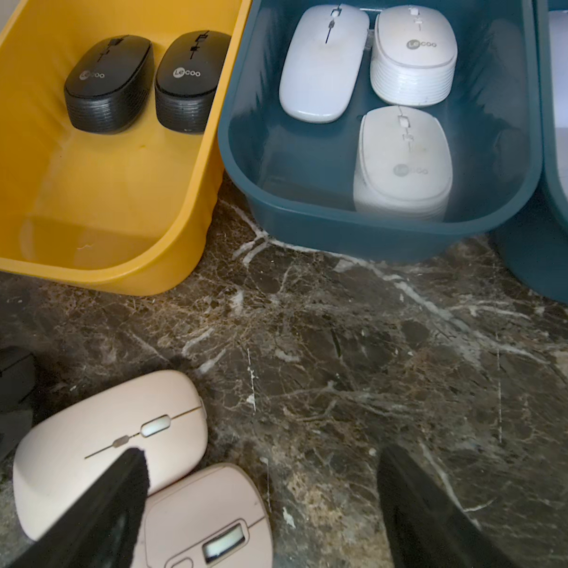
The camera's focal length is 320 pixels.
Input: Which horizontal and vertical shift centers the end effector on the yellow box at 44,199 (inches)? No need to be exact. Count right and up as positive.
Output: (-7, 1)
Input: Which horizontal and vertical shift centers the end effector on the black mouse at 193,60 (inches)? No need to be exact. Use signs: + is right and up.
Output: (-2, 5)
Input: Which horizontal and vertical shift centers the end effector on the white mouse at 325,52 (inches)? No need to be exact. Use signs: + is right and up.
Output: (2, 5)
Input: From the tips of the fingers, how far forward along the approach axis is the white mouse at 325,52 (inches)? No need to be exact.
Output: 9
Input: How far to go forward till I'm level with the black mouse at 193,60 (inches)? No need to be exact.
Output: 9
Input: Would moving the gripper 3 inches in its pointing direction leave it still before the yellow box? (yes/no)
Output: Yes.
